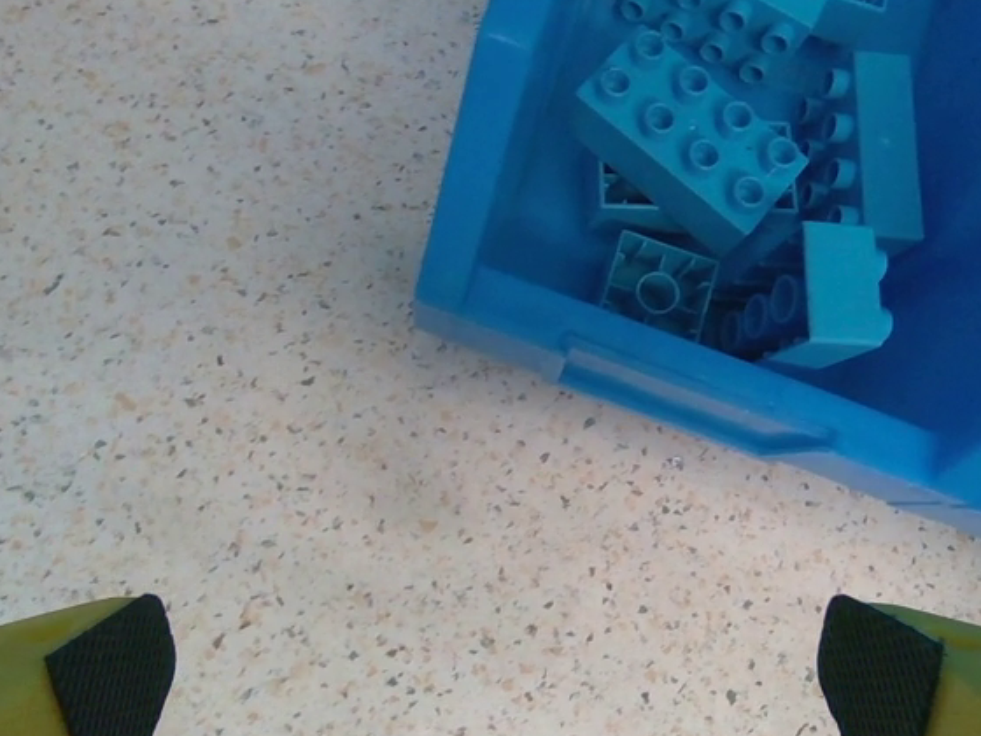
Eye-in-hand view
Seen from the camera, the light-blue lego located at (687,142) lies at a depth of nineteen centimetres.
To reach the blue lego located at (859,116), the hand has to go right.
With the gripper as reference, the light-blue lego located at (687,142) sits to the right.
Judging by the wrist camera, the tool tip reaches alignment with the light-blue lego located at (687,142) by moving up.
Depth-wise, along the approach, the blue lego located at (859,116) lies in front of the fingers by seventeen centimetres.
